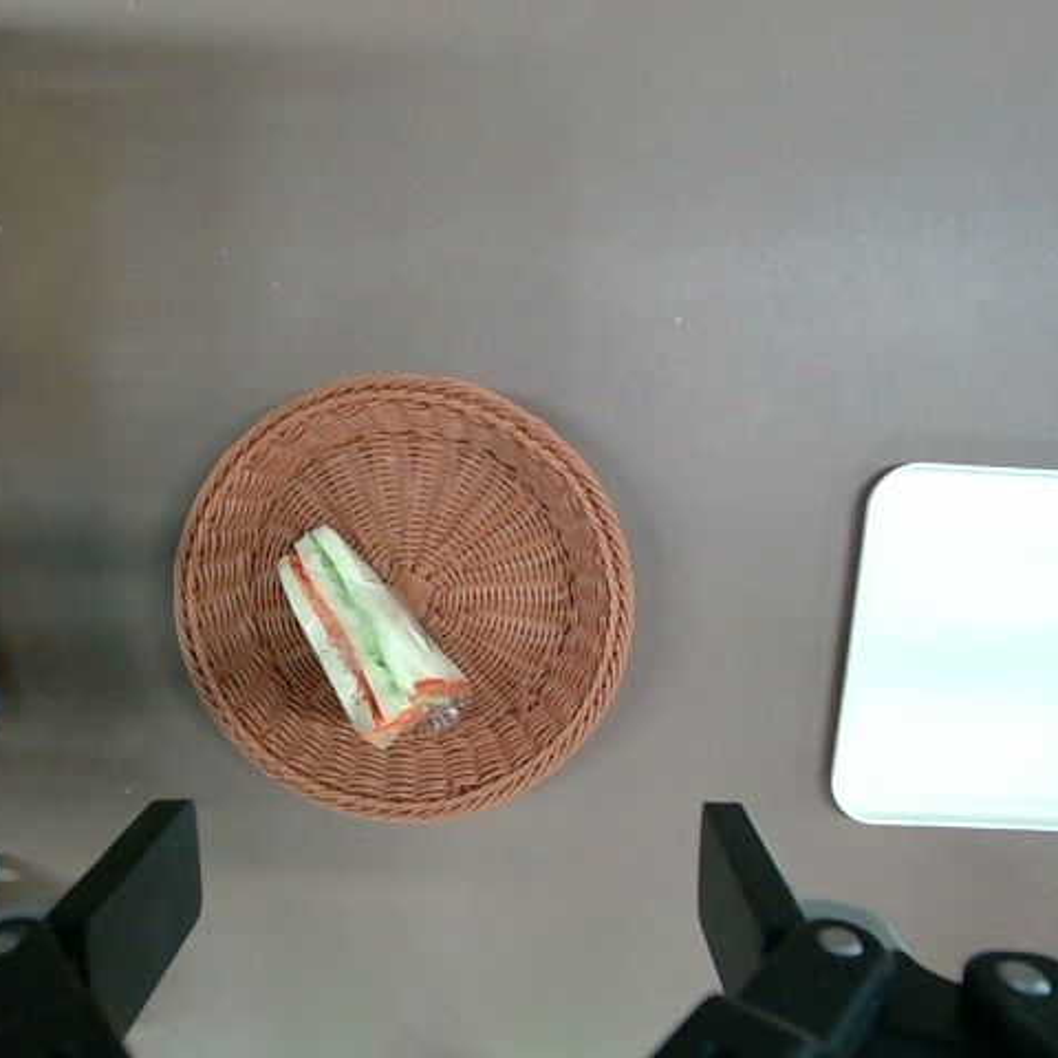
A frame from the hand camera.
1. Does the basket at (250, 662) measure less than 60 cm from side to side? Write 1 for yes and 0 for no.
1
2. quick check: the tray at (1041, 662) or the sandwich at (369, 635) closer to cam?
the sandwich
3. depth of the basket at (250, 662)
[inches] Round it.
roughly 23 in
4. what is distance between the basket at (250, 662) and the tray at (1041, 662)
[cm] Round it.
roughly 56 cm
